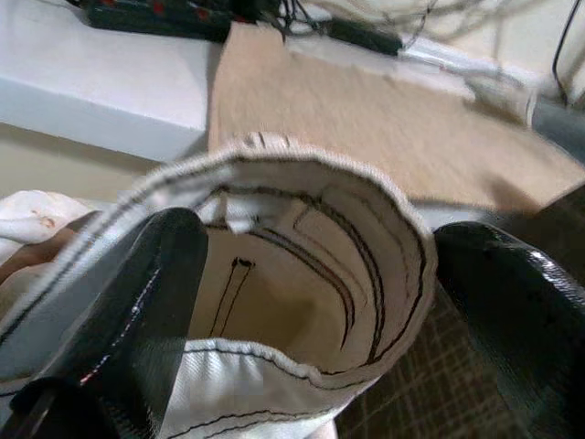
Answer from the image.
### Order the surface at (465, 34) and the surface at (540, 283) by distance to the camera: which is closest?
The surface at (540, 283).

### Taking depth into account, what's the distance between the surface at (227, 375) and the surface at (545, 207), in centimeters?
They're about 26.2 cm apart.

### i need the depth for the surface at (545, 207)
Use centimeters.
26.0 cm from the camera.

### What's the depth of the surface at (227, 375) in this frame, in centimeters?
Roughly 9.3 cm.

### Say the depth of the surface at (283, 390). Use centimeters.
That's 9.4 cm.

